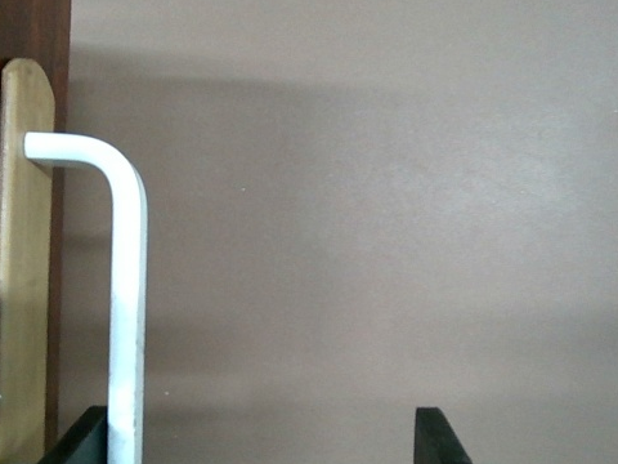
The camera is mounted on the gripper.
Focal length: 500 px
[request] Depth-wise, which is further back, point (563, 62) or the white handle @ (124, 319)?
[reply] point (563, 62)
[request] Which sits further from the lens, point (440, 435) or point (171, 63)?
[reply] point (171, 63)
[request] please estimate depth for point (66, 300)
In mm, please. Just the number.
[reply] 280
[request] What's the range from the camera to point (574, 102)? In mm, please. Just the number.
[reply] 305
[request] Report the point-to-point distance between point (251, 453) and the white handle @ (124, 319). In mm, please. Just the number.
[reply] 177
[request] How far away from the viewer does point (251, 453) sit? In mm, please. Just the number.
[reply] 280
